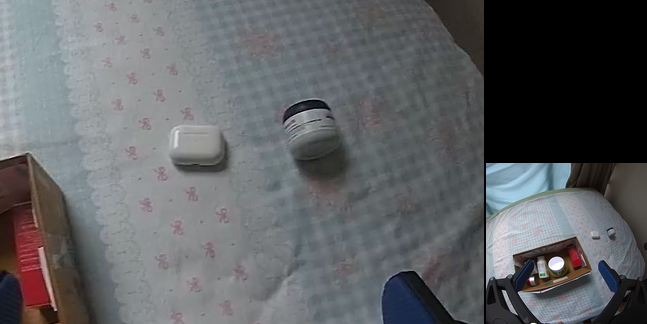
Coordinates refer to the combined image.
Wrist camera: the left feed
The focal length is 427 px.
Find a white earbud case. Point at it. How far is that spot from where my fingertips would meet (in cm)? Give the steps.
Where the fingertips would meet: pixel (203, 269), depth: about 12.9 cm
White earbud case: pixel (198, 146), depth: about 44.1 cm
Ahead = object depth - fingertip depth = 44.1 - 12.9 = 31.2 cm
Right of the fingertips: about -0.3 cm
Down from the fingertips: about -4.2 cm
Total distance = sqrt(ahead^2 + right^2 + down^2) = sqrt(31.2^2 + (-0.3)^2 + (-4.2)^2) = 31.5 cm
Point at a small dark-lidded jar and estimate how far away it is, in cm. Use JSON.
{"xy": [313, 131], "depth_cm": 40.7}
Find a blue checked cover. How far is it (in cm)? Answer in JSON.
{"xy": [267, 304], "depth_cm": 39.3}
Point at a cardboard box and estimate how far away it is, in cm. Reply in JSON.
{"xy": [56, 258], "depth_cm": 34.0}
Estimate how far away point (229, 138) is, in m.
0.461
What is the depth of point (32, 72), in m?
0.498
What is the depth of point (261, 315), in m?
0.389
